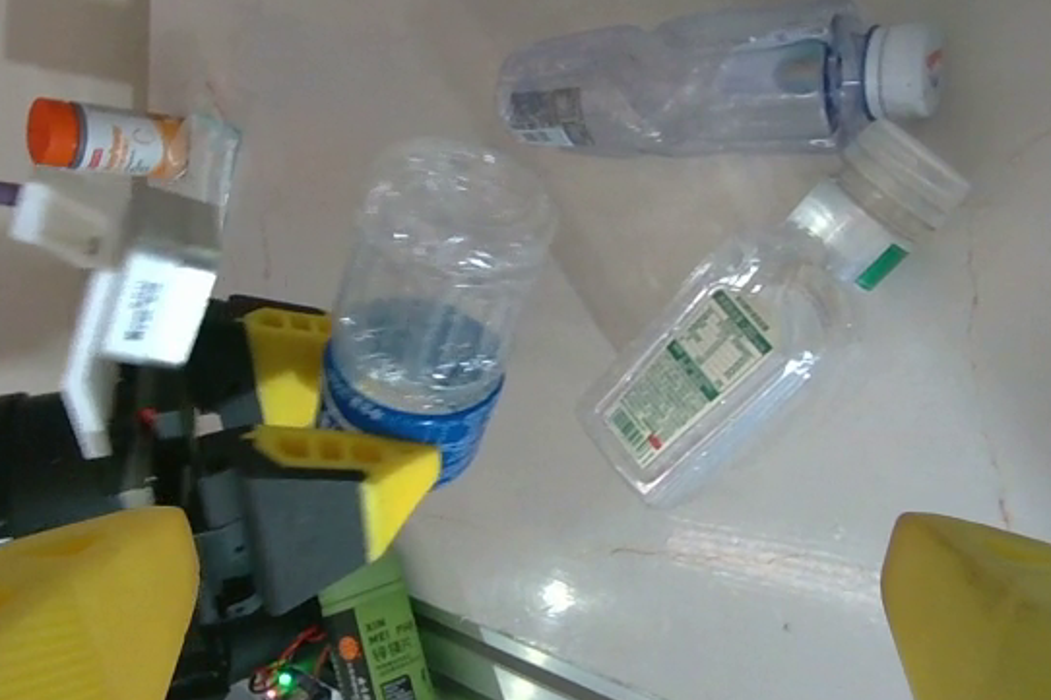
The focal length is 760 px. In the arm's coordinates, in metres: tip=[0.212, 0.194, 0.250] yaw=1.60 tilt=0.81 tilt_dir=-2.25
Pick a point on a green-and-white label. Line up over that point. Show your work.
Green-and-white label: pixel (737, 359)
Going straight down, the gripper lands at: (943, 380)
Error right in the image ~ -0.054 m
Error up in the image ~ 0.009 m
Image right, in the arm's axes = (cos(yaw), sin(yaw)) = (cos(1.60), sin(1.60)) = (-0.029, 1.000)
Image up, in the arm's axes = (-sin(yaw), cos(yaw)) = (-1.000, -0.029)
Move = error right * image right + error up * image up = -0.054 * (-0.029, 1.000) + 0.009 * (-1.000, -0.029) = (-0.007, -0.054) m
Goal = tip + move = (0.212, 0.194) + (-0.007, -0.054) = (0.205, 0.140) m
Distance to move = sqrt((-0.007)**2 + (-0.054)**2) = 0.054 m
Lined up to begin with (within 0.02 m)? 0.054 >= 0.02, so no
